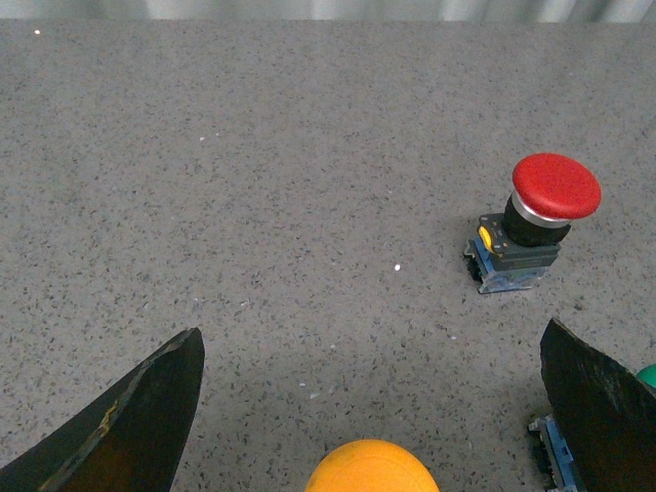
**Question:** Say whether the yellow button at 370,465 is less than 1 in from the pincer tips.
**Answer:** no

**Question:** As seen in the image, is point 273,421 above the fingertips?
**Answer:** no

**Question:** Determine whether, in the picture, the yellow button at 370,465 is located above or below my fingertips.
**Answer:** below

